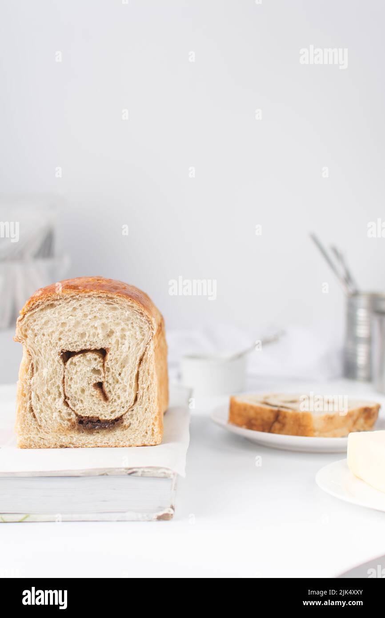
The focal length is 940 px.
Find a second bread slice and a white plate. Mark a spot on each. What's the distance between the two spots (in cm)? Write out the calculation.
Second bread slice: at (302, 414), depth: about 73.2 cm
White plate: at (282, 439), depth: about 72.1 cm
Offset across the image: about 2.5 cm
Depth offset = 73.2 - 72.1 = 1.1 cm
Total distance = sqrt(offset across the image^2 + depth offset^2) = sqrt(2.5^2 + 1.1^2) = 2.7 cm
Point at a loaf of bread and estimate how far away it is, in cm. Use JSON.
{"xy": [90, 367], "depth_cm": 65.7}
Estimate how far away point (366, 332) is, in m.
1.08
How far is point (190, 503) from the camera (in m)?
0.64
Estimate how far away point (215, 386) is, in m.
0.97
